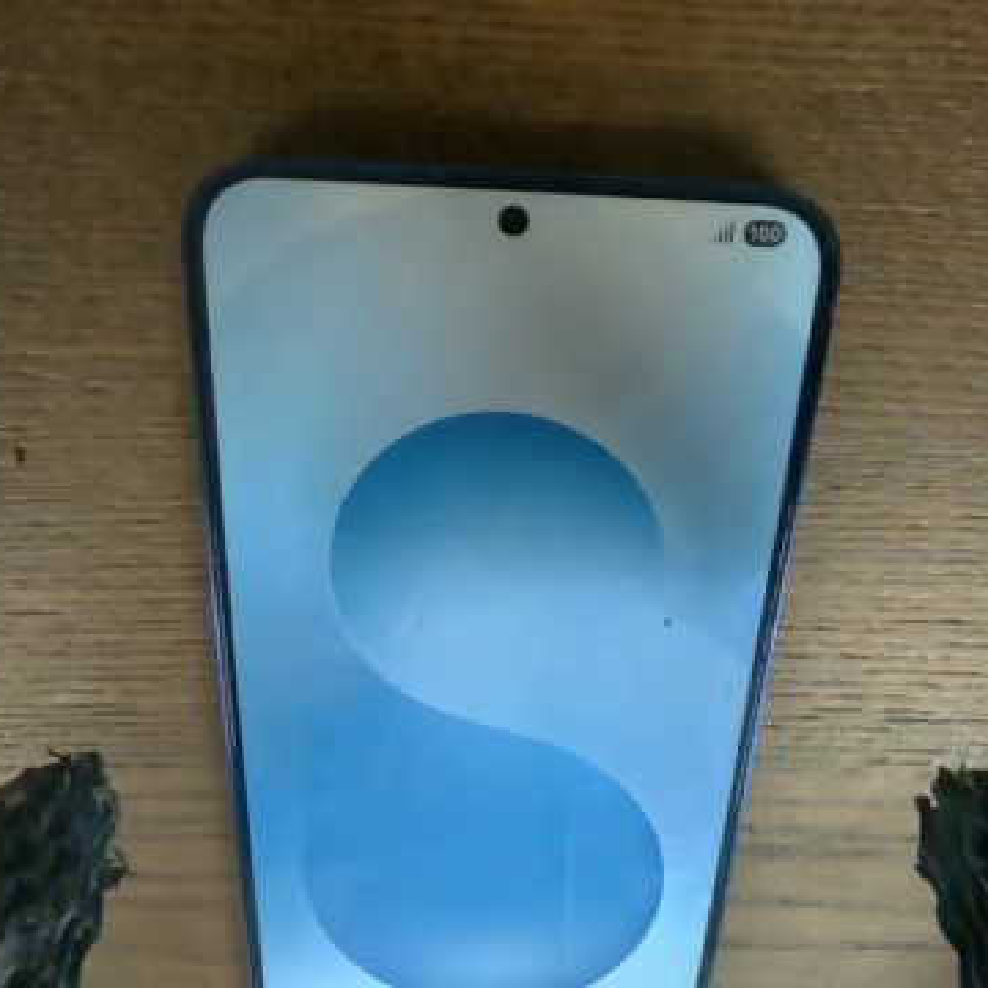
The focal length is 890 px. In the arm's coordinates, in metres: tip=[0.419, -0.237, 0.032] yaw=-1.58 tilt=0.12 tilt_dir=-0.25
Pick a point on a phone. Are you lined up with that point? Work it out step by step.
Phone: pixel (511, 352)
Spot straight below the gripper: (521, 670)
Gap right in the picture ≈ -0.001 m
Gap up in the picture ≈ 0.044 m
Picture right, in the arm's axes = (cos(yaw), sin(yaw)) = (cos(-1.58), sin(-1.58)) = (-0.009, -1.000)
Picture up, in the arm's axes = (-sin(yaw), cos(yaw)) = (1.000, -0.009)
Move = gap right * picture right + gap up * picture up = -0.001 * (-0.009, -1.000) + 0.044 * (1.000, -0.009) = (0.044, 0.001) m
Target = tip + move = (0.419, -0.237) + (0.044, 0.001) = (0.463, -0.236) m
Length of the move = sqrt(0.044^2 + 0.001^2) = 0.044 m
Lined up (within 0.02 m)? 0.044 >= 0.02, so no
